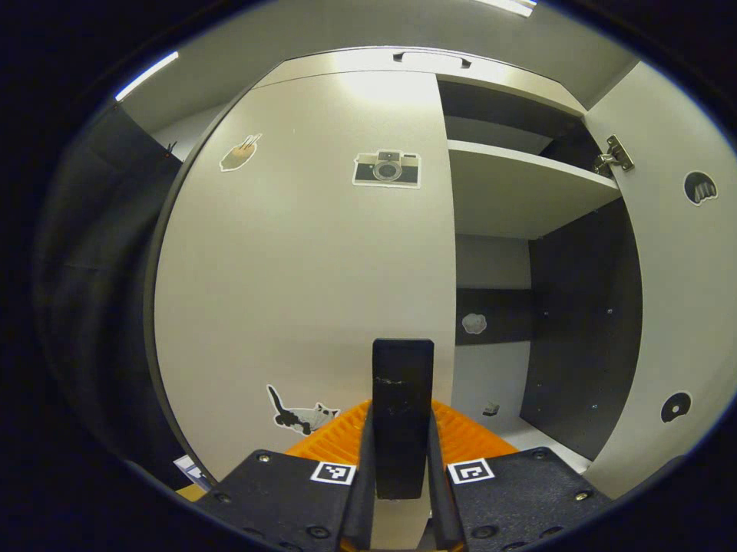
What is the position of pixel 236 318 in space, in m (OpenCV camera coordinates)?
(-0.098, 0.034, 0.160)

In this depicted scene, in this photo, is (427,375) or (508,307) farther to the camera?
(508,307)

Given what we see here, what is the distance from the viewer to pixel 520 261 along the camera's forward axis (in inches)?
17.33

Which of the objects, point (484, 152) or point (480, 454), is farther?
point (484, 152)

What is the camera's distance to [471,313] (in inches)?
17.28

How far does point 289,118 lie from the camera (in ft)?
0.64

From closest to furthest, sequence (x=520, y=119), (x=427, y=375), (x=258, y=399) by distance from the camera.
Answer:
(x=427, y=375)
(x=258, y=399)
(x=520, y=119)

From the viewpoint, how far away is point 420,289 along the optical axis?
15.5 centimetres

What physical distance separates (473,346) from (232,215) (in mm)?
460

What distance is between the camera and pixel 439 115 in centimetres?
18.2

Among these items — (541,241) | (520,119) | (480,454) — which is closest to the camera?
(480,454)

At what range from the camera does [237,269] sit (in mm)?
166

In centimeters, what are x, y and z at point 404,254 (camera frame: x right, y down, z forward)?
(2.4, -1.6, 15.9)

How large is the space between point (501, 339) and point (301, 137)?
50.0 centimetres

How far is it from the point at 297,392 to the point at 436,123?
277mm

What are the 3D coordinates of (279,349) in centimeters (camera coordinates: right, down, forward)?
(-6.3, 5.6, 15.5)

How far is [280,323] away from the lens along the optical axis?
15.7cm

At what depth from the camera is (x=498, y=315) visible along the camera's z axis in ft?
1.42

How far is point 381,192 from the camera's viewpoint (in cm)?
16.9

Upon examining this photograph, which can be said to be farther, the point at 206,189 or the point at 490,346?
the point at 490,346

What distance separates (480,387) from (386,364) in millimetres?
437

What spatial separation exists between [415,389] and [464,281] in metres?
0.39

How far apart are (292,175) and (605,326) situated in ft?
1.35
